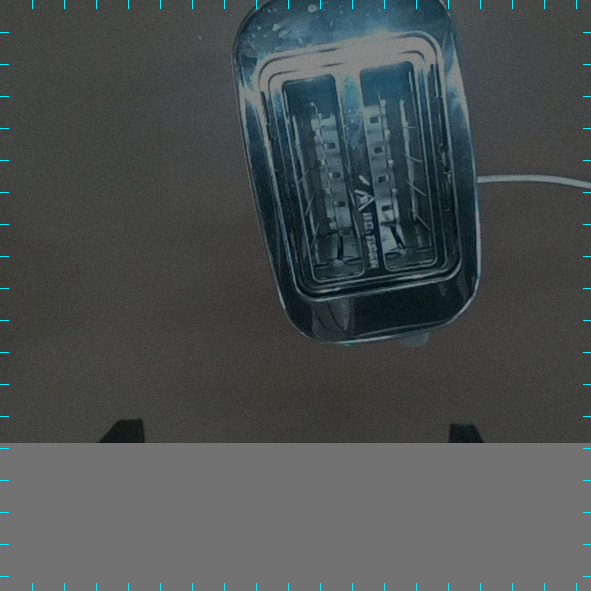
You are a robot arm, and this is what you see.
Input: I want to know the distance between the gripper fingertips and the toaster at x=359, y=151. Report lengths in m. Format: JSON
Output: {"answer_m": 0.231}
